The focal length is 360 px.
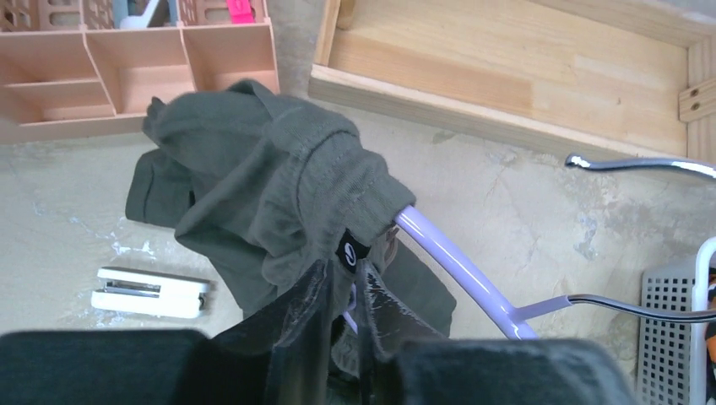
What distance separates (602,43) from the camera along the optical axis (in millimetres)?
529

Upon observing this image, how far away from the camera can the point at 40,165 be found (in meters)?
0.373

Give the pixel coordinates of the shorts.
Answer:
(271, 169)

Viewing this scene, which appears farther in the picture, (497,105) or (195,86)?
(497,105)

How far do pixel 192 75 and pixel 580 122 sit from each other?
49.4cm

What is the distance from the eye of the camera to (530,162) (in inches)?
19.06

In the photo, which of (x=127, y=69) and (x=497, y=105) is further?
(x=497, y=105)

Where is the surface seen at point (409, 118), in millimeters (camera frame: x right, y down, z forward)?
(57, -109, 453)

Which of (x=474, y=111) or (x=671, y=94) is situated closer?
(x=474, y=111)

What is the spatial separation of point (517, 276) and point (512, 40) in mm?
323

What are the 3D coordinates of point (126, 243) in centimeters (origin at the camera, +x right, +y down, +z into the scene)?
(-25.0, 3.9, 37.8)

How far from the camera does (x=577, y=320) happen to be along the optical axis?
464 millimetres

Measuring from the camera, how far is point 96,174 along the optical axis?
0.382m

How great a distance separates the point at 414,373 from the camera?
0.031 metres

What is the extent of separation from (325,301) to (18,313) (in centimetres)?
41.7

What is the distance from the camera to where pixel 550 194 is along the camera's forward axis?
483 millimetres

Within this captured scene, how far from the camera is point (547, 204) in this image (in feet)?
1.574

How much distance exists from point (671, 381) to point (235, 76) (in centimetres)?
60.9
